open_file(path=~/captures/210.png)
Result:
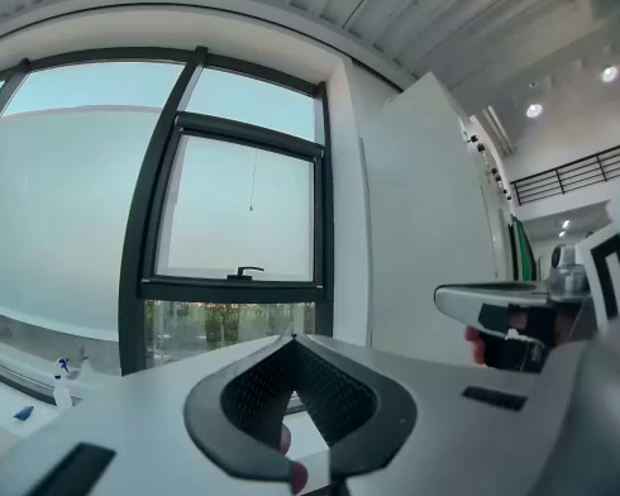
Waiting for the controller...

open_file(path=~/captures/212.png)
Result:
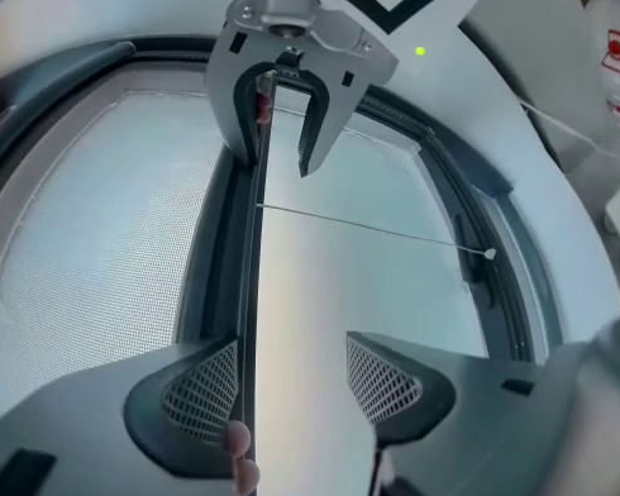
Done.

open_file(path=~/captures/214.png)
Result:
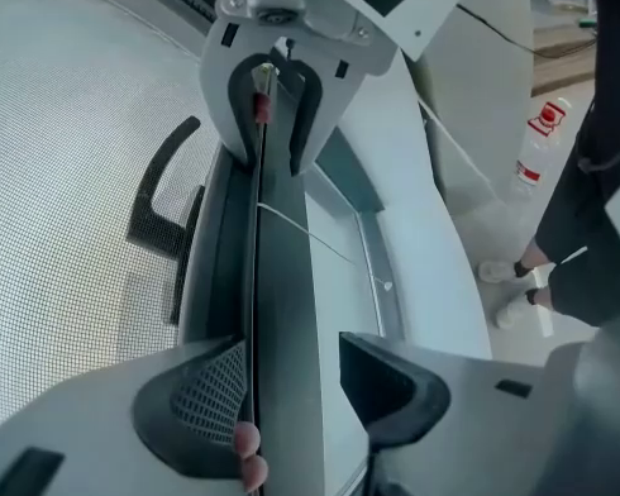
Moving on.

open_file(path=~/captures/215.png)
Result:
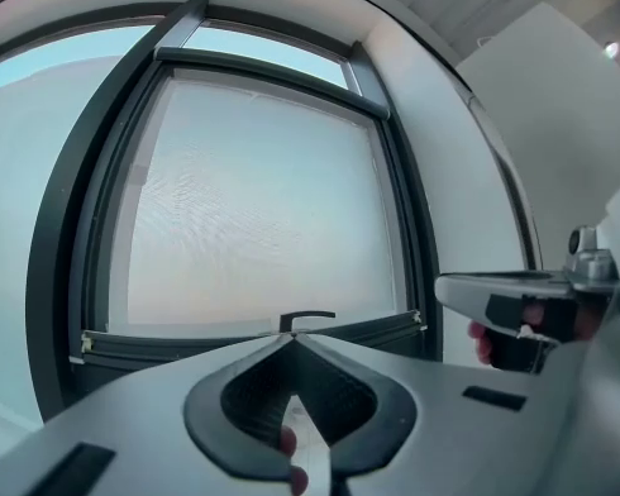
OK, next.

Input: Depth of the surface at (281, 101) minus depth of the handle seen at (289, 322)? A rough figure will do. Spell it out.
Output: Seventeen centimetres.
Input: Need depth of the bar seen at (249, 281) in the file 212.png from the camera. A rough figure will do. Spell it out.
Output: Eleven centimetres.
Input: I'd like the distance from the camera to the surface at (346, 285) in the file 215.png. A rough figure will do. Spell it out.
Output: Fifty-two centimetres.
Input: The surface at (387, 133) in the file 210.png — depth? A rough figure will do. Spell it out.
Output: Seventy centimetres.
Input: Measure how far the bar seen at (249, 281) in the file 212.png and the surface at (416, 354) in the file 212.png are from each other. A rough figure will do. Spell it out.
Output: Nine centimetres.
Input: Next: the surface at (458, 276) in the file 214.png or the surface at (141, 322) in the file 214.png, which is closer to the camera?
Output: The surface at (141, 322) in the file 214.png.
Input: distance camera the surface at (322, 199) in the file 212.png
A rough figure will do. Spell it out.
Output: Twenty-seven centimetres.
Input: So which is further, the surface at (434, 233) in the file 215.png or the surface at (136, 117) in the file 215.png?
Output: The surface at (434, 233) in the file 215.png.
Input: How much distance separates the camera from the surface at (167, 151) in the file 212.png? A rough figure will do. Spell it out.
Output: Twenty-one centimetres.
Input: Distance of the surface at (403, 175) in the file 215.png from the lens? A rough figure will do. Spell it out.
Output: Sixty centimetres.
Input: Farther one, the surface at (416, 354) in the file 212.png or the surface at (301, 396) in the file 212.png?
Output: The surface at (301, 396) in the file 212.png.
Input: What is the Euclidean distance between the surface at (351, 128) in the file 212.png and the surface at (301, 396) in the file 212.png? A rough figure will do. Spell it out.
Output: Fifty-one centimetres.
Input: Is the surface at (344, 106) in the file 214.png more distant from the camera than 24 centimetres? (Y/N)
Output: N.
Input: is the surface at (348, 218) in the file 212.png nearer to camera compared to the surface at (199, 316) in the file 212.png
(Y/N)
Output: N.
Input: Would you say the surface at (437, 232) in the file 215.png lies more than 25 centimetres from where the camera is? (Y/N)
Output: Y.
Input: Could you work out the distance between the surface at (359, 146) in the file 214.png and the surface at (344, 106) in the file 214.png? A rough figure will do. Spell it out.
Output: Fifty-two centimetres.
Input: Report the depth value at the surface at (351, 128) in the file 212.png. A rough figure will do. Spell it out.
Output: Forty-two centimetres.
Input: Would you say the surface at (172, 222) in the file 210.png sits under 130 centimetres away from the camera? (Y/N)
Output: Y.
